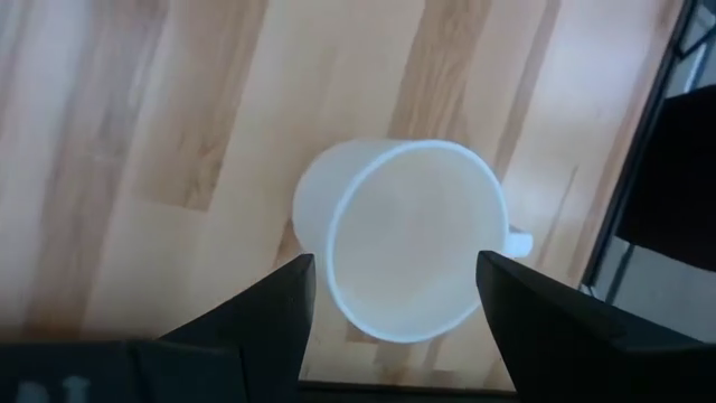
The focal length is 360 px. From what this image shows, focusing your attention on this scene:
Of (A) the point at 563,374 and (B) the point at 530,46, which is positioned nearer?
(A) the point at 563,374

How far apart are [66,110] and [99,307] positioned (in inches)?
3.91

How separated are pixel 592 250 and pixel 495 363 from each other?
137 mm

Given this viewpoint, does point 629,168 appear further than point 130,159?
Yes

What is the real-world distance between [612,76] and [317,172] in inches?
10.78

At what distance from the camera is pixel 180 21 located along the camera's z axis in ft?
0.587

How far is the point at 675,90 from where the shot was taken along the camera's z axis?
32.9cm

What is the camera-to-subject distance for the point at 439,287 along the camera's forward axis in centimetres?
16.7

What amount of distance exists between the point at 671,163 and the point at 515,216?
16.4 cm

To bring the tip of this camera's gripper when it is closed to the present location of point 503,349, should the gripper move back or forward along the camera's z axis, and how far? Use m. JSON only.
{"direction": "back", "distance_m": 0.020}

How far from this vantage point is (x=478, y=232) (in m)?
0.166

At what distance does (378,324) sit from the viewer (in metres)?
0.154

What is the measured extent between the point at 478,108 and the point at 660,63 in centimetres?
20.6

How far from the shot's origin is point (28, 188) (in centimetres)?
16.7

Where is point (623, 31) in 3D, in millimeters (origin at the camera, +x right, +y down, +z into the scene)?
(218, -144, 297)

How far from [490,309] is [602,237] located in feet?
0.988

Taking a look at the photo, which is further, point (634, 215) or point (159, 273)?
point (634, 215)

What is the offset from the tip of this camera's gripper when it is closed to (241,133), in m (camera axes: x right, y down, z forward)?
(-0.076, -0.059, 0.090)

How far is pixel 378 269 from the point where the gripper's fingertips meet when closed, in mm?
140

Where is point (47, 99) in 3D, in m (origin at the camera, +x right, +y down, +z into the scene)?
(-0.144, -0.049, 0.164)

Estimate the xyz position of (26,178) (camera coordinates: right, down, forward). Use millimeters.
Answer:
(-156, -13, 166)

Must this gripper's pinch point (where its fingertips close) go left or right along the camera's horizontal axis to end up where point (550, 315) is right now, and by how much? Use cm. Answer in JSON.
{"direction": "right", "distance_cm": 2.7}

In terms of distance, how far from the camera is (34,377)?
0.036 metres

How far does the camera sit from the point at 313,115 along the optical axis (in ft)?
0.698

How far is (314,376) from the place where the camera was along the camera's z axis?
243 mm

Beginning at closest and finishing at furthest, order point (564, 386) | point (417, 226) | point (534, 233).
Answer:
point (564, 386) < point (417, 226) < point (534, 233)

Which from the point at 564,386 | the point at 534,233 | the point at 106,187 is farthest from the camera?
the point at 534,233
